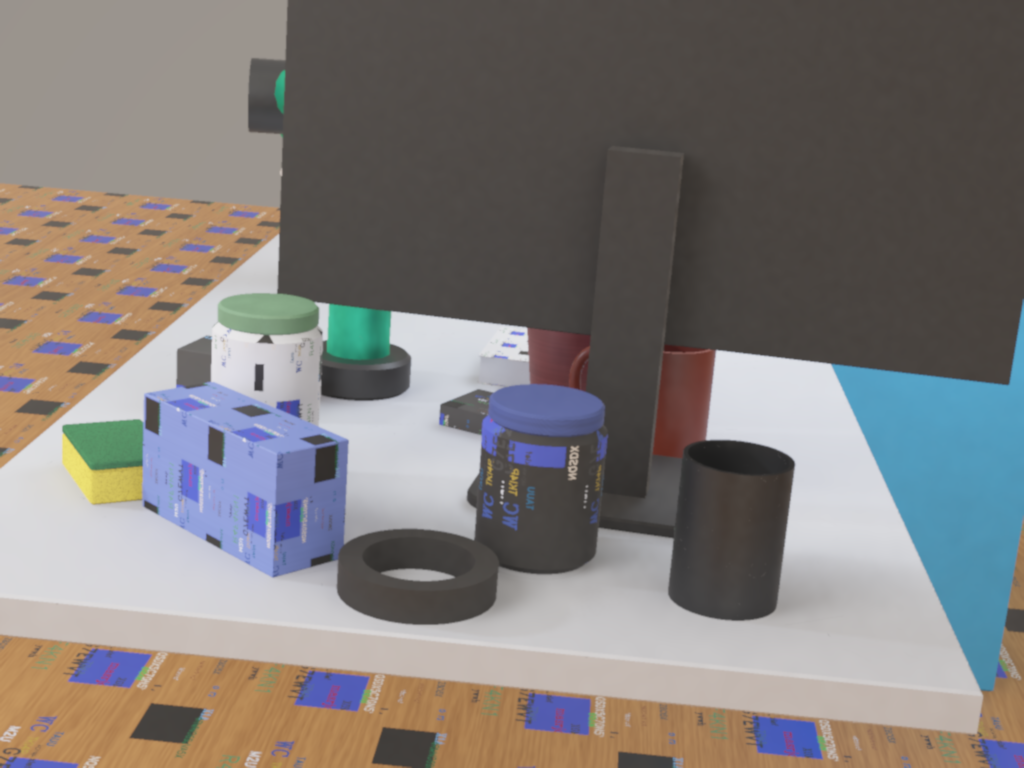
the sponge at [105, 459] camera range (mm) = 1188
deeper of the spot at [512, 750] and the mug at [730, 529] = spot at [512, 750]
the box at [245, 477] distance from viewpoint (mm) = 1089
lens-to-spot at [437, 688] distance (mm) = 2292
